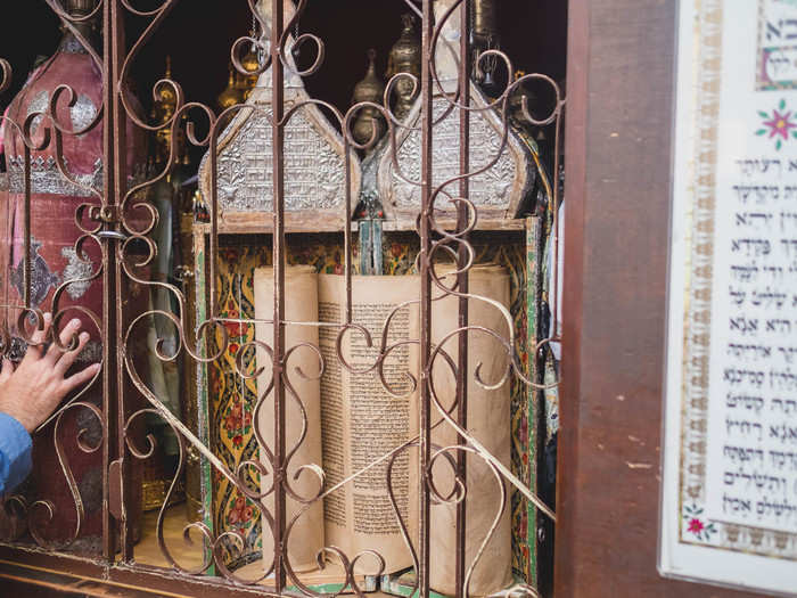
depth check: the point at (704, 128) beyond the gold ornament at (369, 112)? Yes or no?
No

Which one's nearer, the point at (596, 488) or the point at (85, 56)?
The point at (596, 488)

So how far away from us is the open parchment scroll in this picture? A rough figure will do.
Approx. 6 feet

Quick one: depth of the point at (399, 288)? A rough figure will do.
Approx. 6 feet

Estimate the real-world distance between the gold ornament at (369, 112) and the point at (704, 128). A rough figure will do.
Approx. 3 feet

How far would I have to move to get from the open parchment scroll at (387, 420) to the point at (596, 488) in a straight line? A rough figure will do.
Approx. 2 feet

